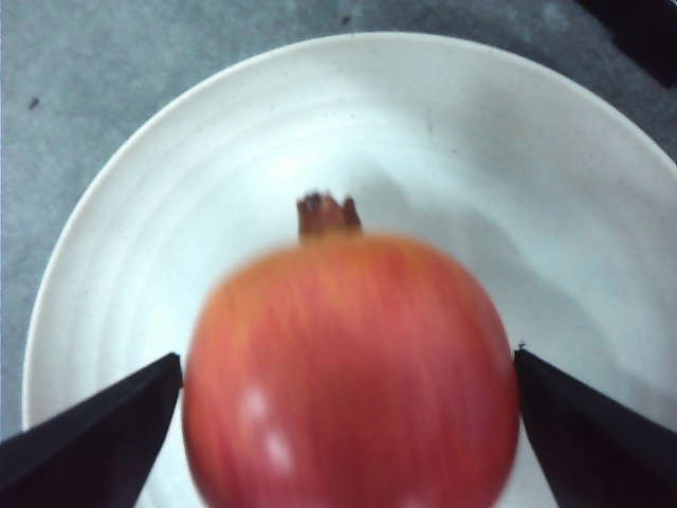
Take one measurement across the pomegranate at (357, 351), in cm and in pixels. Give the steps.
Physical size ≈ 6.4 cm
Edge pixels: (190, 351), (509, 351)
Size in the image = 509 − 190 = 319 px
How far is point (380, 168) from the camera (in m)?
0.16
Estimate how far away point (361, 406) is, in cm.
7.9
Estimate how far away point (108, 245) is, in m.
0.15
